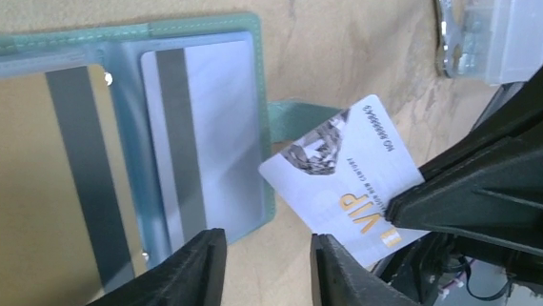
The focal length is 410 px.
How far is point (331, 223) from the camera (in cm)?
18.6
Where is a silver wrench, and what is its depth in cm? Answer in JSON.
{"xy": [450, 31], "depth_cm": 35.6}
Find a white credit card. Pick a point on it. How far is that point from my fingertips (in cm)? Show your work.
Where the fingertips would meet: at (267, 239), depth: about 14.8 cm
White credit card: at (337, 174), depth: about 17.2 cm
Ahead = object depth - fingertip depth = 17.2 - 14.8 = 2.4 cm
Right of the fingertips: about 2.8 cm
Down from the fingertips: about -2.3 cm
Straight-line distance = sqrt(ahead^2 + right^2 + down^2) = sqrt(2.4^2 + 2.8^2 + (-2.3)^2) = 4.3 cm
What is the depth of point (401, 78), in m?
0.320
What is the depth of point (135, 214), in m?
0.149
